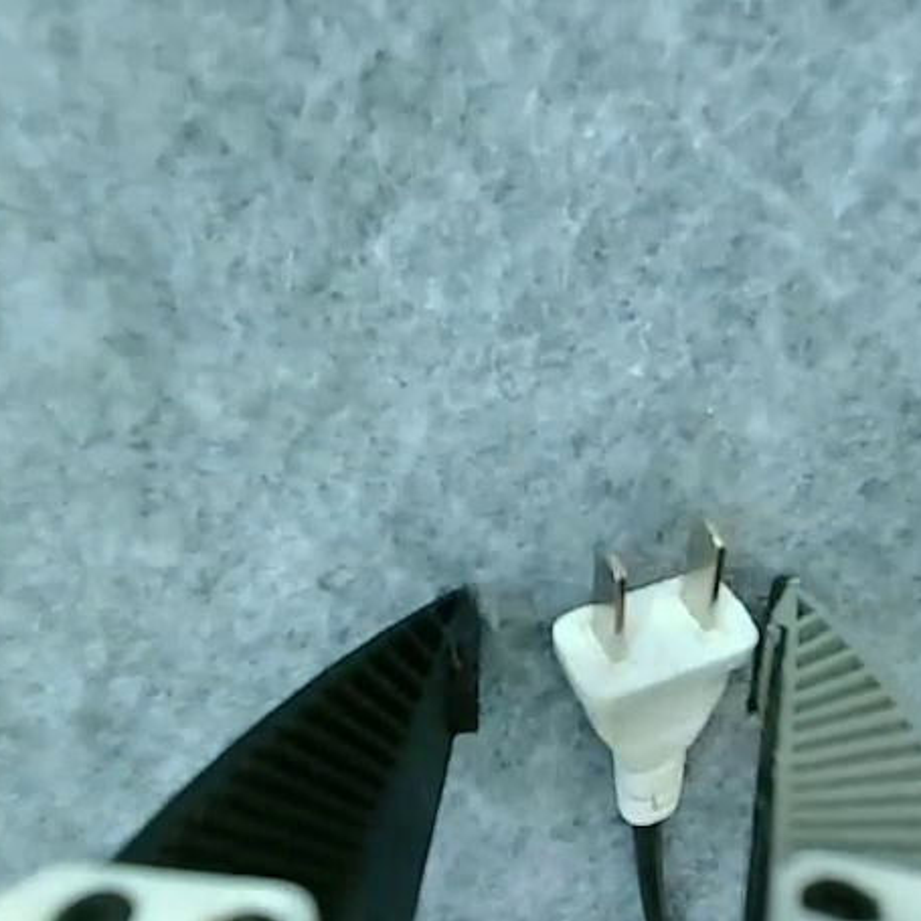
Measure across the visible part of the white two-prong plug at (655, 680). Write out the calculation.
Real size ≈ 2.4 cm
Edge pixels: (584, 708), (758, 641)
Apparent size = √((758 − 584)² + (708 − 641)²) = 186 px
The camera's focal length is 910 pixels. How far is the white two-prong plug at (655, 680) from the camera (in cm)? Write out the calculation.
Depth = focal length × real size / apparent size = 910 × 2.4 / 186 = 11.7 cm
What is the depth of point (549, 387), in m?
0.103
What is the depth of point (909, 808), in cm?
8.6
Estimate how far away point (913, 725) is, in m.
0.097
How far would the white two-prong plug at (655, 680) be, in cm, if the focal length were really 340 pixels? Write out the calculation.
Depth = focal length × real size / apparent size = 340 × 2.4 / 186 = 4.4 cm
